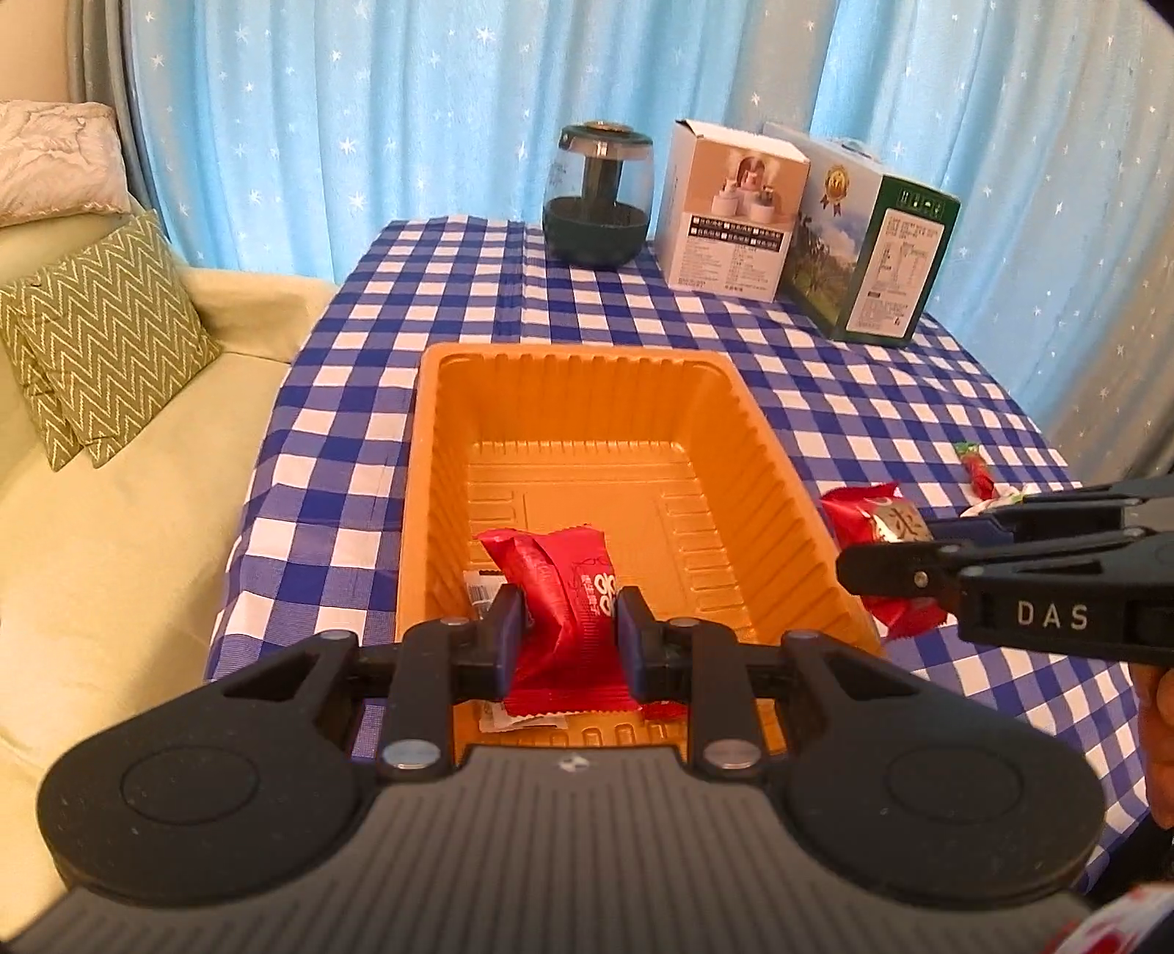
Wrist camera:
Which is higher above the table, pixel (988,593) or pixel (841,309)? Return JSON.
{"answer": "pixel (988,593)"}

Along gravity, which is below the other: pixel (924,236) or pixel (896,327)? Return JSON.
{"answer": "pixel (896,327)"}

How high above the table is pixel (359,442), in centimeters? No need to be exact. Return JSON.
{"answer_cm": 0}

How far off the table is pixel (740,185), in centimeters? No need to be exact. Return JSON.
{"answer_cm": 13}

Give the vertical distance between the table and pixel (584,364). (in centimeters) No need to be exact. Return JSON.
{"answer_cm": 6}

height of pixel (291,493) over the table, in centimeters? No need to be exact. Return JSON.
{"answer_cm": 0}

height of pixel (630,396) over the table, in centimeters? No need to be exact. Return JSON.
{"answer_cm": 3}

